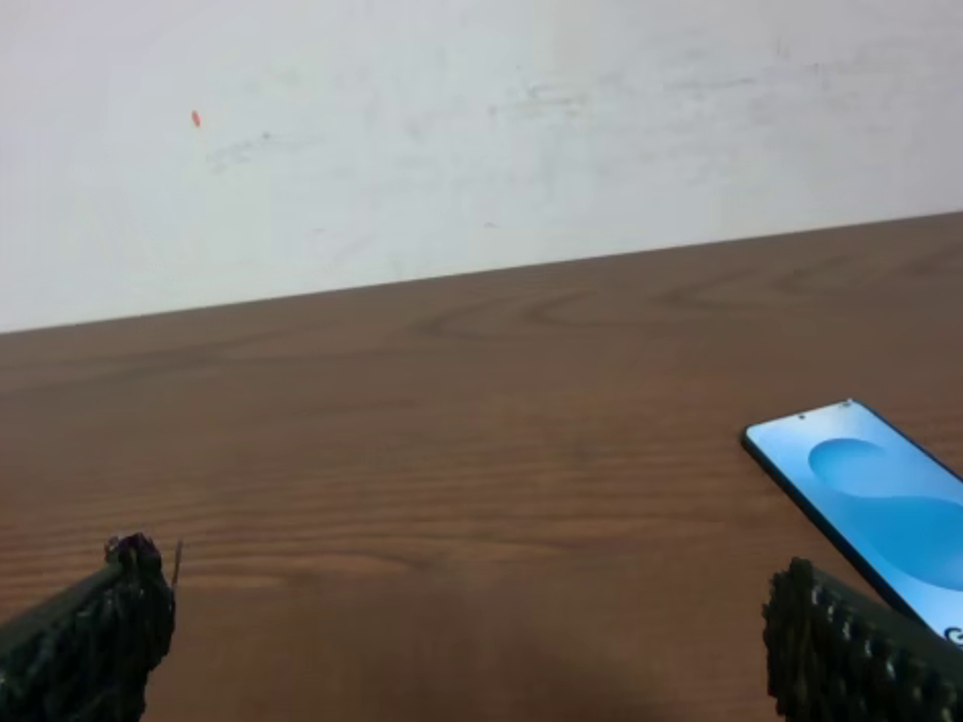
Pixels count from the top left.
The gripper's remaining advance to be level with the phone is 0.142 meters.
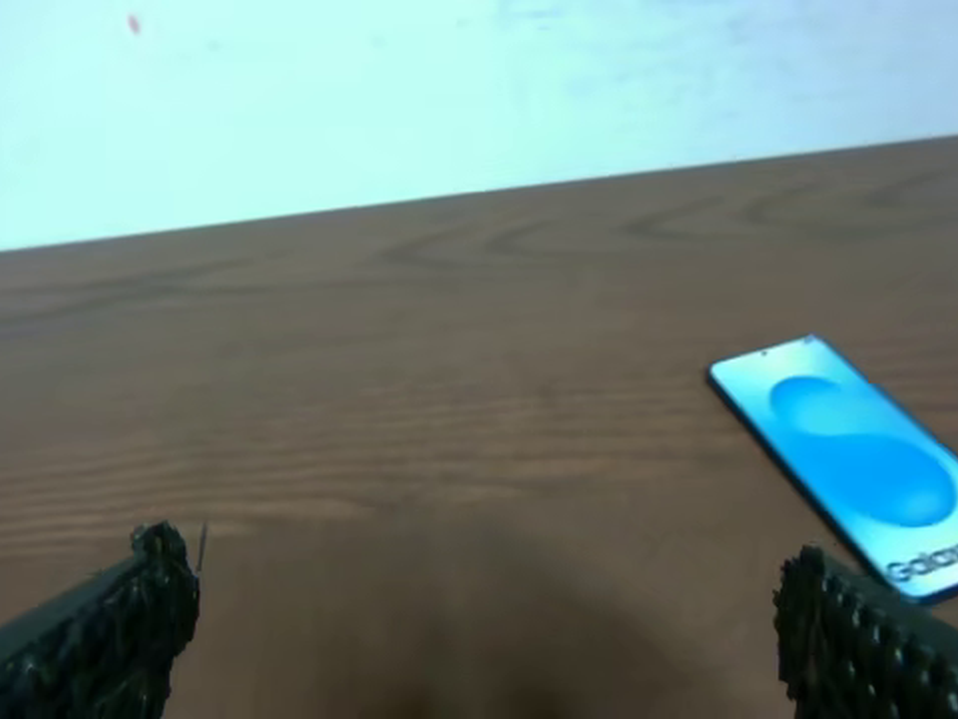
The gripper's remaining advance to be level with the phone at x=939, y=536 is 0.138 meters.
